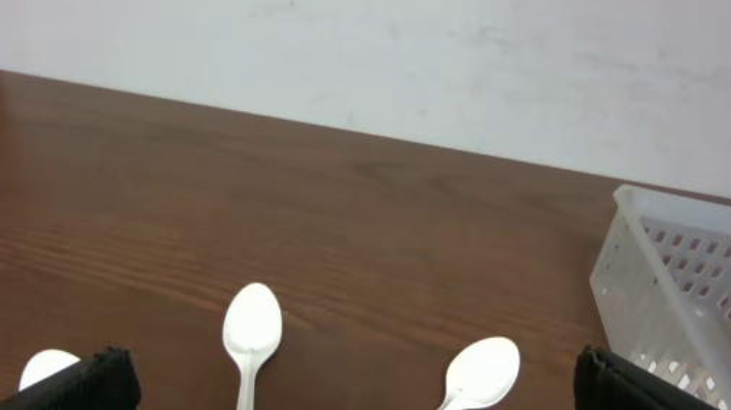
> Should the end effector go left or right so it's aligned with the white basket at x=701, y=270?
right
> How far in the gripper's pointing direction does the white basket lie beyond the fingertips?
~0.252 metres
> Checking alignment with the spoon at x=486, y=364: does the arm go left or right?
right
> Question for the scene: gripper goes 0.07 metres ahead in its facing direction — is the spoon at x=486, y=364 still beyond it? Answer yes or no.
yes
